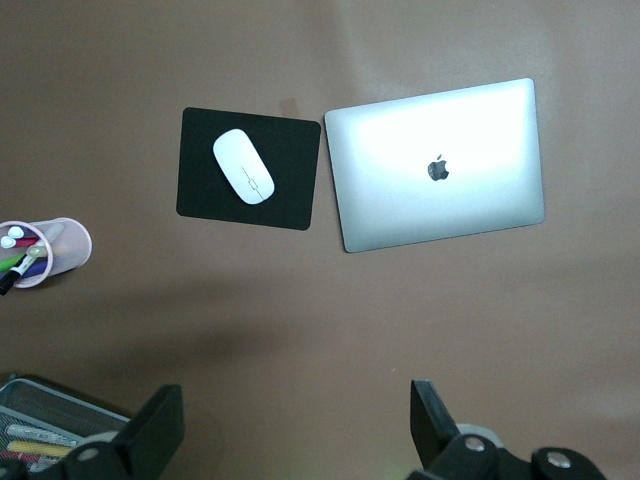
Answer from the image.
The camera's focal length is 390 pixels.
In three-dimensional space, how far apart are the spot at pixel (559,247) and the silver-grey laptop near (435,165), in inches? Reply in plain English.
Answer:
distance from the spot at pixel (559,247) to the silver-grey laptop near (435,165) is roughly 9.1 in
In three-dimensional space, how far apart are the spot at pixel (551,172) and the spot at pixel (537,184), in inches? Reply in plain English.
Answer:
distance from the spot at pixel (551,172) to the spot at pixel (537,184) is roughly 1.1 in
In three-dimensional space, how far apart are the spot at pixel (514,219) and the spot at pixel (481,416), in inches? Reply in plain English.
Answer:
distance from the spot at pixel (514,219) to the spot at pixel (481,416) is roughly 12.7 in
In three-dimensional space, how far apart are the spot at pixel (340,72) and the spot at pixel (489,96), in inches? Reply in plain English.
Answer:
distance from the spot at pixel (340,72) to the spot at pixel (489,96) is roughly 8.6 in
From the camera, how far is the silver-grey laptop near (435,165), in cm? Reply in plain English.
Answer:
Looking through the camera, the silver-grey laptop near (435,165) is about 57.0 cm away.
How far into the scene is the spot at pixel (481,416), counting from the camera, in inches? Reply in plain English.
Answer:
In camera coordinates, the spot at pixel (481,416) has a depth of 24.7 in.
